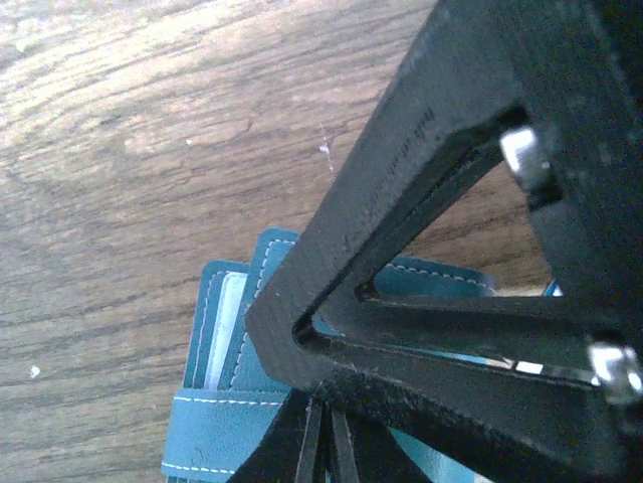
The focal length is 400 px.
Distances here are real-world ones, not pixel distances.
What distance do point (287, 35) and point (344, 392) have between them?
12.5 cm

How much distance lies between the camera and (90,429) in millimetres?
123

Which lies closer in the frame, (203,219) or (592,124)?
(592,124)

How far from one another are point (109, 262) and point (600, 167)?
140mm

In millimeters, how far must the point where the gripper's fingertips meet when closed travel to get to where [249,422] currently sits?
22

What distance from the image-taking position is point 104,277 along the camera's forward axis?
0.434ft

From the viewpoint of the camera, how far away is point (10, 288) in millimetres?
136

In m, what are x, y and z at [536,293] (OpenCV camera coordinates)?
(0.061, 0.014, 0.114)

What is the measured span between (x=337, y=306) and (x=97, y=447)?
0.091 meters

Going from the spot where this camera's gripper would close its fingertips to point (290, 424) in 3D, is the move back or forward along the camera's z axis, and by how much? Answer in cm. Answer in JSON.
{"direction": "back", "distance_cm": 3.1}

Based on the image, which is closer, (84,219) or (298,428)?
(298,428)

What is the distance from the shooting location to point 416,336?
0.089 m

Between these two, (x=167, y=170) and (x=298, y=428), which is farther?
(x=167, y=170)

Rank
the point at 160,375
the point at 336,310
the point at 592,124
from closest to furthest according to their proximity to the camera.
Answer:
1. the point at 592,124
2. the point at 336,310
3. the point at 160,375

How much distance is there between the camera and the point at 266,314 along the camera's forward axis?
0.075 metres

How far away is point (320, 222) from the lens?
0.195 feet

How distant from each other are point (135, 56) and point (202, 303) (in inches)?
3.89

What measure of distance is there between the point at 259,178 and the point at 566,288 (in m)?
0.109

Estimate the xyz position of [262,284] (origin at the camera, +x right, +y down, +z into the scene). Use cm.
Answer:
(-1.7, 1.1, 10.9)

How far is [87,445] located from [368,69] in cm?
15.2

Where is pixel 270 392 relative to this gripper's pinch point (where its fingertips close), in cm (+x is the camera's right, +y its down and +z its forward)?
(-1.5, 0.3, 0.6)

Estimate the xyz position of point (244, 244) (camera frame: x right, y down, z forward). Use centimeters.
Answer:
(-2.6, 0.0, 12.8)

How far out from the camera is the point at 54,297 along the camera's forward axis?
13.3 centimetres

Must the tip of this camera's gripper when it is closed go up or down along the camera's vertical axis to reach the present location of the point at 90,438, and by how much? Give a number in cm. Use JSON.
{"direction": "down", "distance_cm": 2.6}

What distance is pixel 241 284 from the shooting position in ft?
0.384

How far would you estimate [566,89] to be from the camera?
30 millimetres

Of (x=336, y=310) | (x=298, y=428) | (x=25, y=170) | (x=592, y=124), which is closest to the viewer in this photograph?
(x=592, y=124)
